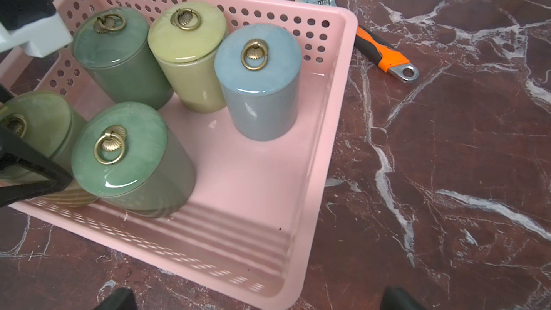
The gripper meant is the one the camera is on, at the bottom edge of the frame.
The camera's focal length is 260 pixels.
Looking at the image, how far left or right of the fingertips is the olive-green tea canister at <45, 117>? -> Left 17.8 cm.
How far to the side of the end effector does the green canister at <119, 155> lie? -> Left 10.5 cm.
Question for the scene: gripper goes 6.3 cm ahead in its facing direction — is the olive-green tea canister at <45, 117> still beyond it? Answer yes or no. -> Yes.
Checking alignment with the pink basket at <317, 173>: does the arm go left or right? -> Right.
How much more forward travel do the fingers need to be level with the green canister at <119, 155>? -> 11.1 cm.
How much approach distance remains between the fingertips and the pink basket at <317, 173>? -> 10.2 cm.
